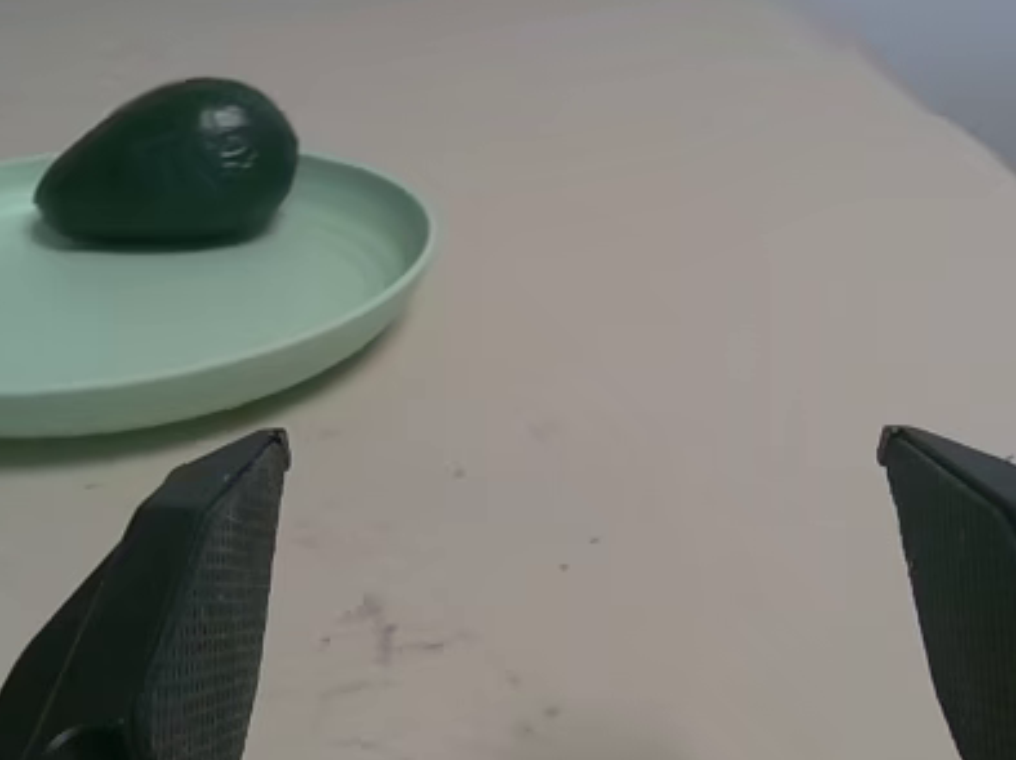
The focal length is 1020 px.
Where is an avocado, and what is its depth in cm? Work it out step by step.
Location: (168, 161)
Opposite edges: (160, 85), (172, 247)
Span in pixels = √((172 - 160)² + (247 - 85)²) = 162 px
True span ≈ 5.4 cm
Distance = focal length × true span / span in pixels = 1020 × 5.4 / 162 = 34.0 cm
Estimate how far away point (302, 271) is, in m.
0.340
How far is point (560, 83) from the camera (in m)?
0.576
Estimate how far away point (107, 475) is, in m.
0.253
